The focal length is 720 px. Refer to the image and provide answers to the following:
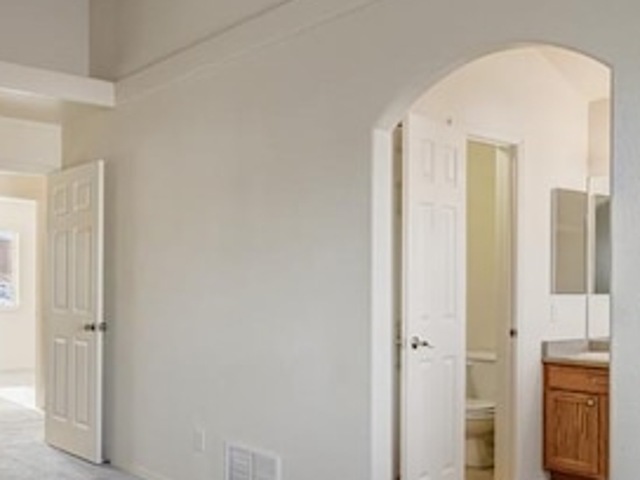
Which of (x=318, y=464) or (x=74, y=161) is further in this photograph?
(x=74, y=161)

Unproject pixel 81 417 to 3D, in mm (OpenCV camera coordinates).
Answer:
(-1707, 1278, 4867)

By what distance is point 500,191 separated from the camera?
16.5 feet

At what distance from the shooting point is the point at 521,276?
4.92 metres

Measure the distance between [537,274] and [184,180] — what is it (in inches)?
92.6

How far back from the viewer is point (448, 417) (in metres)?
4.22

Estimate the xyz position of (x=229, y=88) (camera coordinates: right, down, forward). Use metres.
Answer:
(-0.53, -0.84, 4.09)

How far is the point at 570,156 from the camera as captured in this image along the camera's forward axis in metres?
5.42

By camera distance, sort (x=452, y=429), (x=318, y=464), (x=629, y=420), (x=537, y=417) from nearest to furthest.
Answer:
(x=629, y=420) < (x=318, y=464) < (x=452, y=429) < (x=537, y=417)

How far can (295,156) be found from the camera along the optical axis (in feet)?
12.2

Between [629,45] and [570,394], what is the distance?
9.34ft

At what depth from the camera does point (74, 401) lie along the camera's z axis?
195 inches

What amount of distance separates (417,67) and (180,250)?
1819mm

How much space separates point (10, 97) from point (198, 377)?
228 cm

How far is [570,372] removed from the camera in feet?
16.4

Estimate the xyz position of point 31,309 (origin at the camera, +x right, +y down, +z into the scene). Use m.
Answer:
(-3.76, 0.89, 8.83)

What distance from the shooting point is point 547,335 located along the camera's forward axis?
5.14 metres

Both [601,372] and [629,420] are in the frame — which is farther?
[601,372]

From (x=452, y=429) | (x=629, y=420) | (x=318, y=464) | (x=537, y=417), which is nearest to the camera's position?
(x=629, y=420)

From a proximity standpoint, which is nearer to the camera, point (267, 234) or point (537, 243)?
point (267, 234)

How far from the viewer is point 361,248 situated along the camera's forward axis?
340 centimetres

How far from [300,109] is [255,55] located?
0.49 meters

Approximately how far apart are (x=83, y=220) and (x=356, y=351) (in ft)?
8.25
